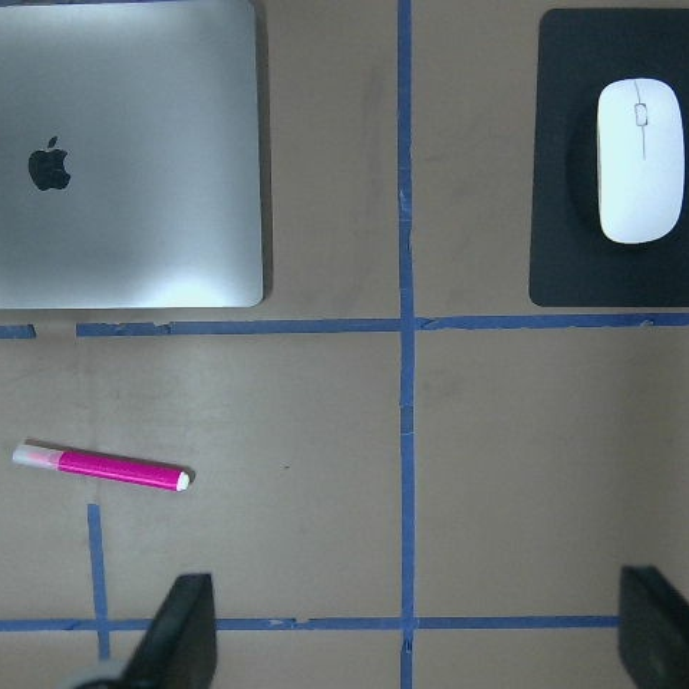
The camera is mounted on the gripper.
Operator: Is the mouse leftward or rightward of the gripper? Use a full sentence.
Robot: With respect to the fingers, the mouse is located on the right.
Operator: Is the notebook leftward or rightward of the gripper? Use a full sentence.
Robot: With respect to the fingers, the notebook is located on the left.
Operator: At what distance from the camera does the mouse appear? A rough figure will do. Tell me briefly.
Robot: Measured from the camera, the mouse is 18 inches away.
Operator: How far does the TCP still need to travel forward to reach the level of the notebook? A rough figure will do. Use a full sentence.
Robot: The fingertips would draw even with the notebook after a forward move of 13 inches.
